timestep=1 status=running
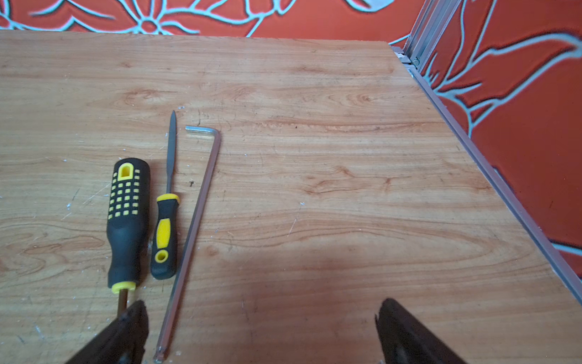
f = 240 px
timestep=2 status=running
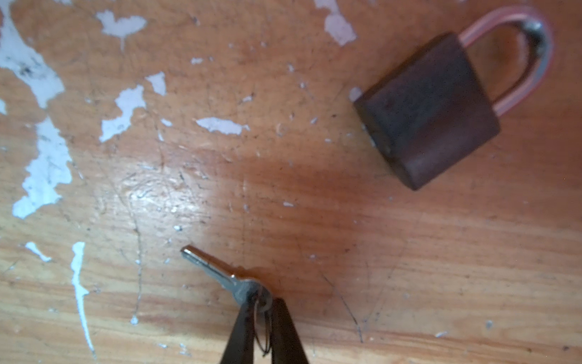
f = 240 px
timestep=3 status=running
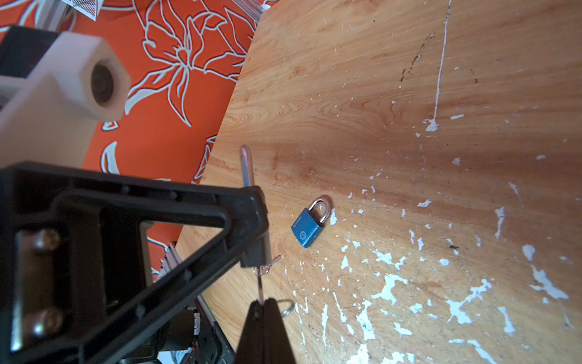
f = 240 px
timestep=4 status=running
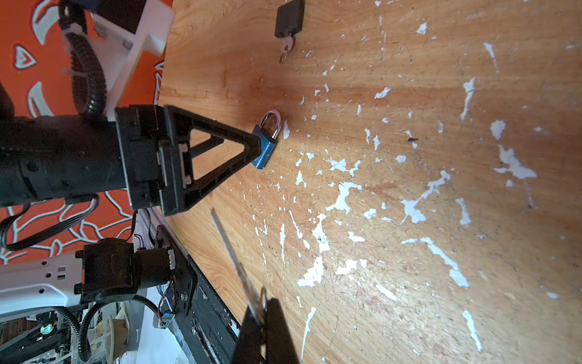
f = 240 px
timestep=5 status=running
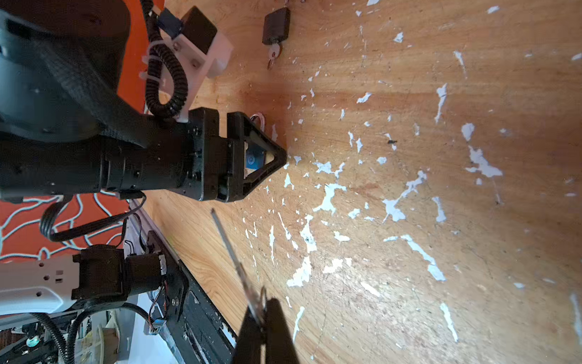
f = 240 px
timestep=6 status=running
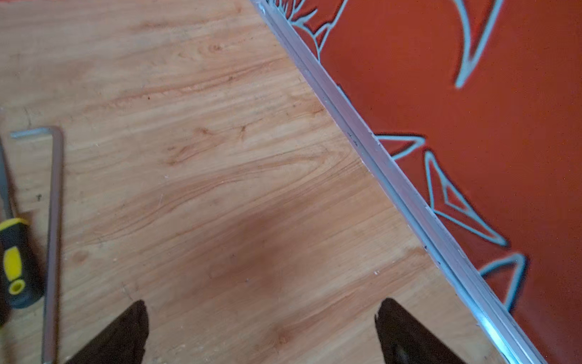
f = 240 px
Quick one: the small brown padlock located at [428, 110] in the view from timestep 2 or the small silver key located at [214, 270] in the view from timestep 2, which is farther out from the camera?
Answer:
the small silver key
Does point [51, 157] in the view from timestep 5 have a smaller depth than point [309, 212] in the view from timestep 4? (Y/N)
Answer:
Y
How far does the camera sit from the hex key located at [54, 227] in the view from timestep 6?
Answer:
about 16 cm
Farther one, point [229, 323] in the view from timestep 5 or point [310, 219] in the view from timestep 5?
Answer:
point [229, 323] in the view from timestep 5
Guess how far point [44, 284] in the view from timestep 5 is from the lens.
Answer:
about 28 cm
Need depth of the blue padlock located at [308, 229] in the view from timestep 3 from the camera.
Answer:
about 32 cm
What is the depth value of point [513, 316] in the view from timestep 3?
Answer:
about 19 cm
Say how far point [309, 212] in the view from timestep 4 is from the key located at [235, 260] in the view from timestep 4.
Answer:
about 13 cm
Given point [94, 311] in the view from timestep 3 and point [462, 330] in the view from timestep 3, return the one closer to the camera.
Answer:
point [94, 311] in the view from timestep 3
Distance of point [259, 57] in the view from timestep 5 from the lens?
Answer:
about 29 cm
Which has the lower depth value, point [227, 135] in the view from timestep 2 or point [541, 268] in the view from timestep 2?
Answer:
point [227, 135] in the view from timestep 2
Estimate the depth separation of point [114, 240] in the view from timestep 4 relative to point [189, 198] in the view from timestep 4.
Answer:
about 21 cm
